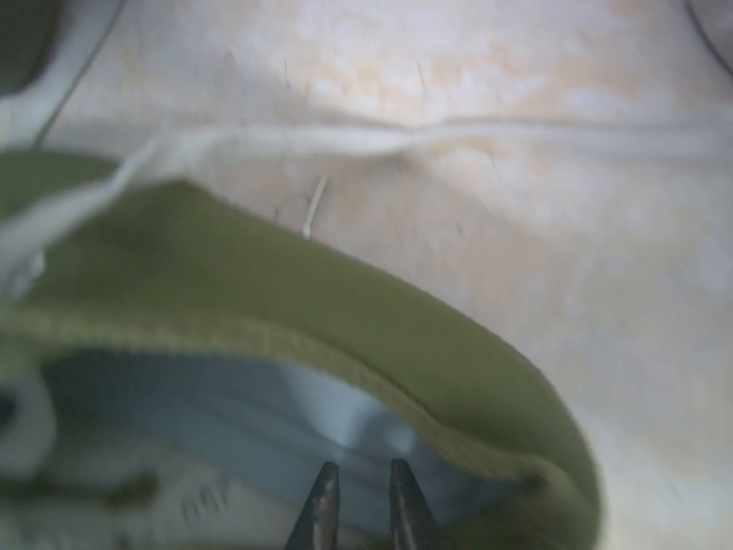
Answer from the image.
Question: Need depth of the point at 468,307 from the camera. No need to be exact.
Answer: 12 centimeters

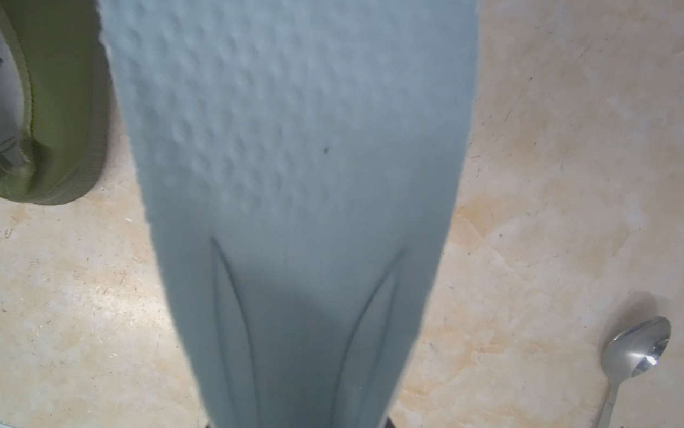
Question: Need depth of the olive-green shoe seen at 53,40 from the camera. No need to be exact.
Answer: 18 centimeters

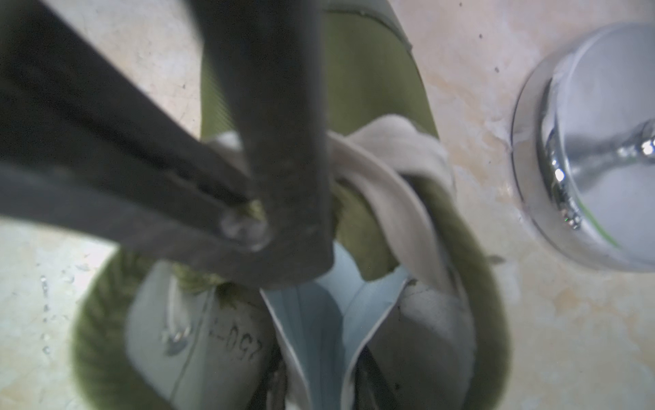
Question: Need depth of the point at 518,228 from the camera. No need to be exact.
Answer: 14 centimeters

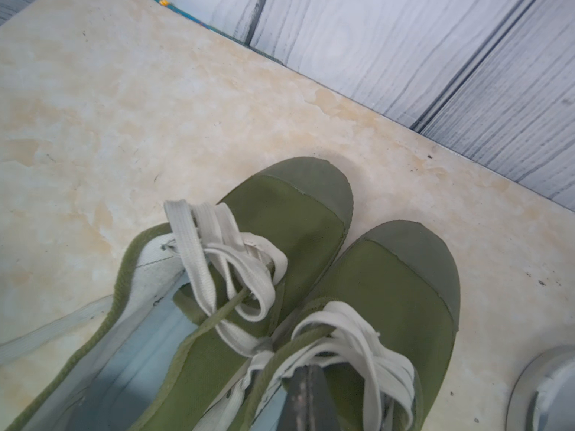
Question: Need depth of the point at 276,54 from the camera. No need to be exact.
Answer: 32 centimeters

